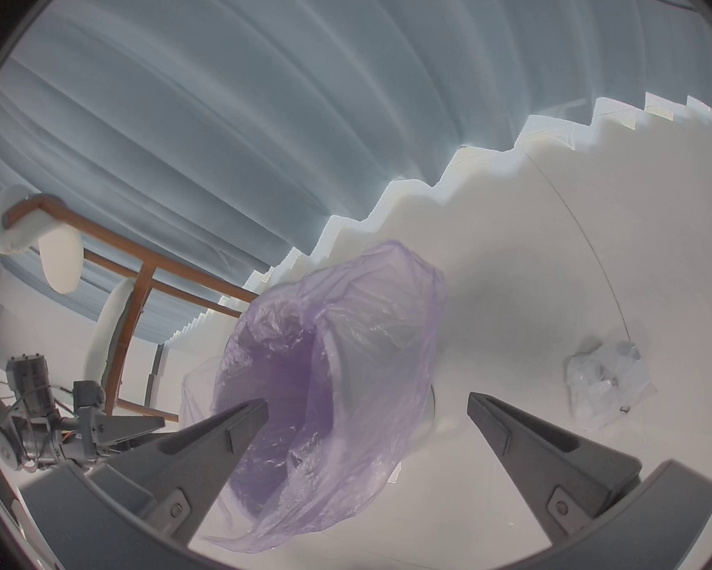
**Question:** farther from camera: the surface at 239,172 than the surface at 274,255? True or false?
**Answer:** false

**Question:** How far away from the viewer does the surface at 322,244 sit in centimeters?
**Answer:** As far as I can tell, the surface at 322,244 is 65.7 cm from the camera.

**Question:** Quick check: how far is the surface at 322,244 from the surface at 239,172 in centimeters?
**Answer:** The Euclidean distance from the surface at 322,244 to the surface at 239,172 measures 30.6 cm.

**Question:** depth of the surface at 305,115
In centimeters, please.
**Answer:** From the viewpoint of this photo, the surface at 305,115 is 35.3 cm away.

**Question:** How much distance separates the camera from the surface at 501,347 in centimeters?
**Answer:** From the lens, the surface at 501,347 is about 26.6 cm away.

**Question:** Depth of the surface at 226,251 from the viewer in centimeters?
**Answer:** Seen from the camera, the surface at 226,251 lies at a depth of 64.1 cm.

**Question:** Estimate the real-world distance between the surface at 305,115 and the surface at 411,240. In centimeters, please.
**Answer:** Between the surface at 305,115 and the surface at 411,240, the distance is 33.0 cm.

